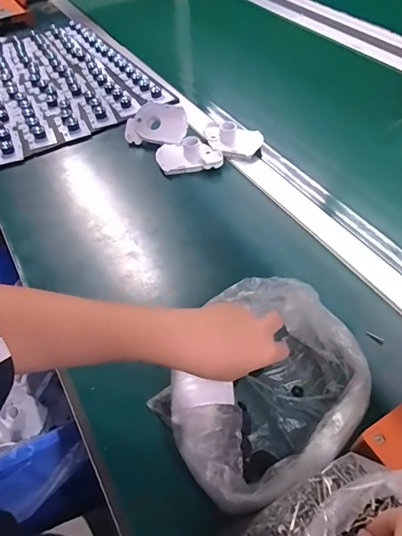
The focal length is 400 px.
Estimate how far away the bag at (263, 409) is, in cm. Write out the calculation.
Edge pixels: (177, 449), (347, 327)
True size ≈ 19.4 cm
Apparent size = sqrt((347 - 177)^2 + (449 - 327)^2) = 209 px
Distance = focal length * true size / apparent size = 400 * 19.4 / 209 = 37.1 cm
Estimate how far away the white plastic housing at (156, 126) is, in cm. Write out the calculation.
Edge pixels: (126, 124), (188, 124)
True size ≈ 10.5 cm
Apparent size = 188 - 126 = 62 px
Distance = focal length * true size / apparent size = 400 * 10.5 / 62 = 67.7 cm
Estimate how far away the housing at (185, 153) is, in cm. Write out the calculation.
Edge pixels: (156, 161), (221, 152)
True size ≈ 10.3 cm
Apparent size = sqrt((221 - 156)^2 + (161 - 152)^2) = 66 px
Distance = focal length * true size / apparent size = 400 * 10.3 / 66 = 62.4 cm
